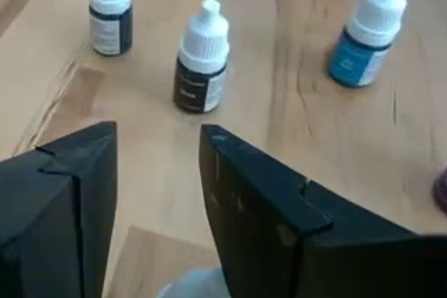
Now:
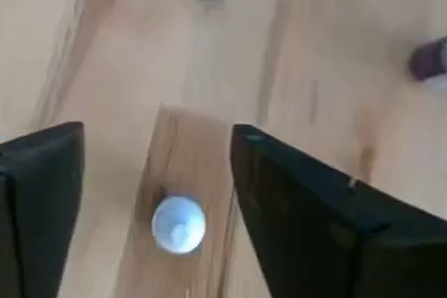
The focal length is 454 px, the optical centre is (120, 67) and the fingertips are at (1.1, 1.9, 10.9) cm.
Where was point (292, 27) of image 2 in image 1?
[286, 148]
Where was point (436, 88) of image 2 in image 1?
out of view
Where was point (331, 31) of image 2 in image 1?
[331, 155]
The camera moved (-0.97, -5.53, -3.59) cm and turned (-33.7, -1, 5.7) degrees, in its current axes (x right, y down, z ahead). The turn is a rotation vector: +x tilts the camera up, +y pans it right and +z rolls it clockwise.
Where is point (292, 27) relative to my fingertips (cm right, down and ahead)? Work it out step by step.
Same point in image 1: (286, 148)
Lens distortion: small
Corrected for the turn = (286, 148) rotated by (33.7, 1, -5.7) degrees = (303, -151)
Disparity in y = -151 - 27 = -178 px
Pixels from centre = -151 - 67 = -218 px
Depth = (focal length × move down - pixels from centre × move ahead) / disparity = (454 × (-5.53) - (-218) × (-3.59)) / (-178) = (-2510.62 - 782.62) / (-178) = -3293.24 / (-178) = 18.5 cm
Right of the camera = (x - centre x) × depth / focal length = (292 - 120) × 18.5 / 454 = 7.0 cm
Down from the camera = (y - centre y) × depth / focal length = (27 - 67) × 18.5 / 454 = -1.6 cm
From the fingertips = (right, down, depth) - fingertips = (7.0, -1.6, 18.5) - (1.1, 1.9, 10.9) = (5.9, -3.5, 7.6) cm
Between the fingers? no
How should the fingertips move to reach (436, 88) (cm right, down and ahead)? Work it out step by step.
Same point in image 1: out of view, so can't triangulate
Estimated depth ≈ 17.6 cm
Right of the camera ≈ 12.4 cm
Down from the camera ≈ 0.8 cm
From the fingertips = (right, down, depth) - fingertips = (12.4, 0.8, 17.6) - (1.1, 1.9, 10.9) = (11.3, -1.1, 6.7) cm
Between the fingers? no
